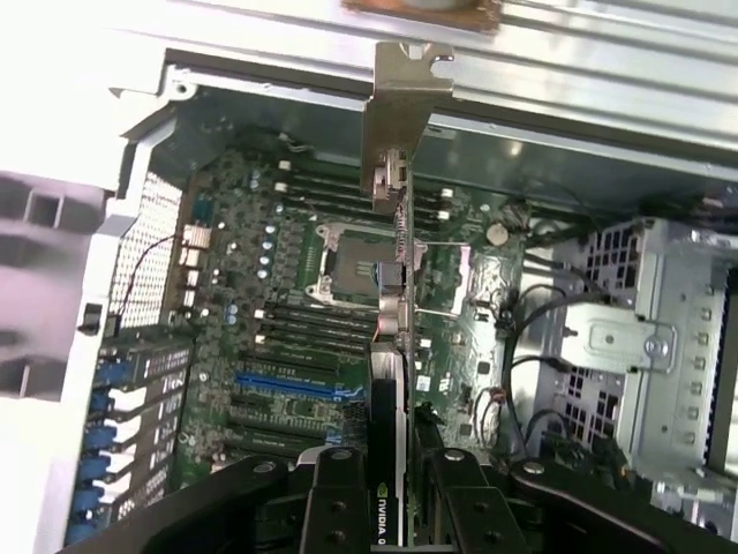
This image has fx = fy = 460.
What's the 3D distance the spot at pixel x=471, y=214 to the green motherboard at x=266, y=290? (in inches) Leave out the unit. -> 7.9
Give me the depth of the green motherboard at x=266, y=290. (in inches) Leave out the unit. -> 16.3
Looking at this photo, is the drive cage at x=629, y=335 farther from the camera than the spot at pixel x=499, y=259? -> no
Say which is nearer to the lens: the spot at pixel x=471, y=214 or the spot at pixel x=288, y=111. -> spot at pixel x=288, y=111
How far into the scene is the spot at pixel x=597, y=268, counting from the camera? (in inches) Leave out the unit. -> 16.1
Which is farther away in this picture, the spot at pixel x=559, y=239 or the spot at pixel x=324, y=483? -> spot at pixel x=559, y=239
